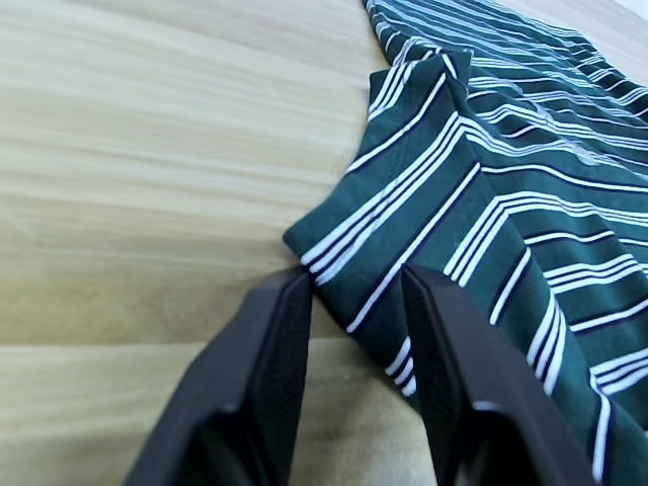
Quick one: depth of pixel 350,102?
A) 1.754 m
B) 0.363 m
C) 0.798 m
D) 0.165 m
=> D)
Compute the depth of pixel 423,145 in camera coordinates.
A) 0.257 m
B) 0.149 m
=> B)
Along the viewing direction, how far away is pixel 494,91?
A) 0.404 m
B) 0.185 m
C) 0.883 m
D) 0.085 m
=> B)
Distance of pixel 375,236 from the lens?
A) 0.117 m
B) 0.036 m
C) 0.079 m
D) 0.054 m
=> A)
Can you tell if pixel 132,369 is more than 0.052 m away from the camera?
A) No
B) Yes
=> B)
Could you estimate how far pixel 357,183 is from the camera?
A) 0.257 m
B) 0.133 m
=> B)
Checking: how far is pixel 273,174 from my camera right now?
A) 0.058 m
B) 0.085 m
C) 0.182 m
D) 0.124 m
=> D)
